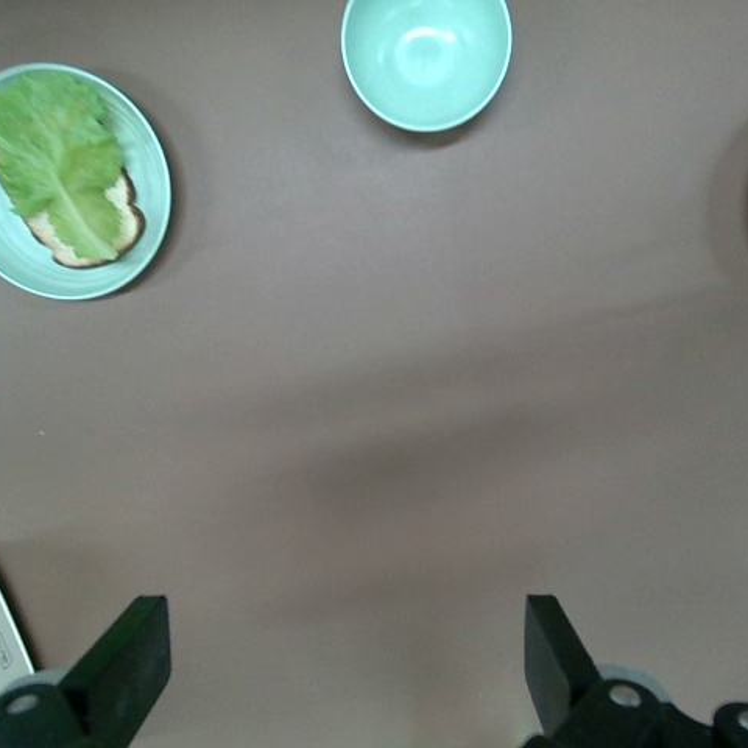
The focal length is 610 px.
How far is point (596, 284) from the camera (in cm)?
56.2
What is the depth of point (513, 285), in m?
0.564
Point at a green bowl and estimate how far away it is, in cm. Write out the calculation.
Position in the image: (424, 61)
Endpoints: (345, 66), (507, 66)
Size in pixels = 507 − 345 = 162 px
Real size ≈ 13.1 cm
Distance = focal length × real size / size in pixels = 610 × 13.1 / 162 = 49.3 cm
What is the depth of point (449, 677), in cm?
65.3
